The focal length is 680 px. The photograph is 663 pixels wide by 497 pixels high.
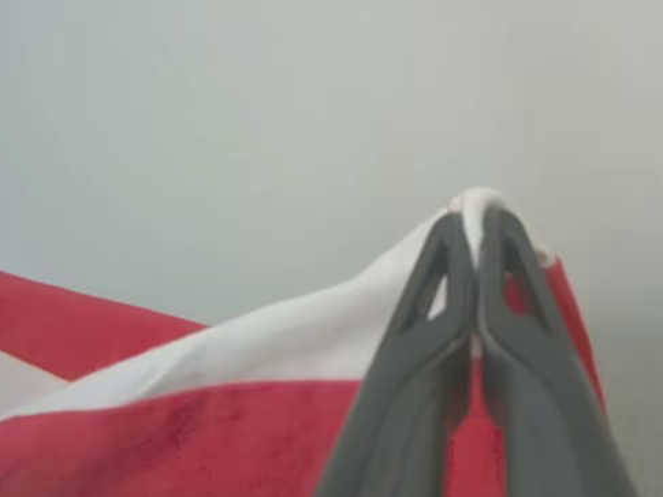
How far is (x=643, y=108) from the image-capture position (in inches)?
18.79

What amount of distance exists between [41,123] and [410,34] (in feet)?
1.77

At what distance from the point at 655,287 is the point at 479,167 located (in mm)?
190

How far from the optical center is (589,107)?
502mm

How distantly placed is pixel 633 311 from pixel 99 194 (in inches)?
26.21

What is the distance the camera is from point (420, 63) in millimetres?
575

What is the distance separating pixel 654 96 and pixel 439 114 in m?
0.19

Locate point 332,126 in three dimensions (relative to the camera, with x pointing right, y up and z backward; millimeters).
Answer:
(2, 118, -663)

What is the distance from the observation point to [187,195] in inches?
32.81

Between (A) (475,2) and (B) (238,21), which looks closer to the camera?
(A) (475,2)

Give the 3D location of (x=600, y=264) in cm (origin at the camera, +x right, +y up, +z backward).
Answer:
(23.6, -1.5, -56.5)

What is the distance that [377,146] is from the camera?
0.64 meters

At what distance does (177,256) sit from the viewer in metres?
0.90

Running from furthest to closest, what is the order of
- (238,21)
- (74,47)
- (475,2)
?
(74,47) > (238,21) > (475,2)

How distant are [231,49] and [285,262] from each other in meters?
0.24

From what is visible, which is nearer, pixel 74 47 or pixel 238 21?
pixel 238 21

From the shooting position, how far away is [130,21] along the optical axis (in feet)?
2.45

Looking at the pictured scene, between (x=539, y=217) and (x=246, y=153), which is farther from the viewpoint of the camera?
(x=246, y=153)

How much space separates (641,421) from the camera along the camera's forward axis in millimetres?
346

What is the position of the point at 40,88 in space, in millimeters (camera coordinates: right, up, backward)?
(-334, 191, -882)

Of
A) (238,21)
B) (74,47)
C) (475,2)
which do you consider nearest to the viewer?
(475,2)

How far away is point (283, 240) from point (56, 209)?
0.37m

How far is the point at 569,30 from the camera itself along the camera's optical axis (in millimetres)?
484
